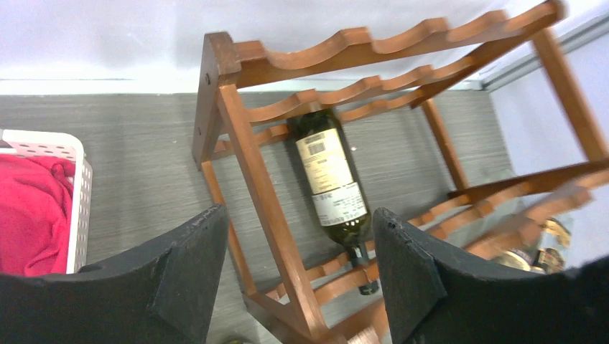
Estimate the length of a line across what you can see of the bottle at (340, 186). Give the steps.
Physical size ≈ 6.9 cm
Edge pixels: (311, 196), (359, 181)
Apparent size = √((359 - 311)² + (196 - 181)²) = 50 px
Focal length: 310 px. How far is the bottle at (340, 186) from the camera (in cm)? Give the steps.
Distance = focal length × physical size / apparent size = 310 × 6.9 / 50 = 42.8 cm
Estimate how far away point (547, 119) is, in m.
0.634
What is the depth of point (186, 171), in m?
0.423
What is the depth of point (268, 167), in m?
0.469
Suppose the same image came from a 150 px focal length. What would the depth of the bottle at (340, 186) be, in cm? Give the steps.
Distance = focal length × physical size / apparent size = 150 × 6.9 / 50 = 20.7 cm
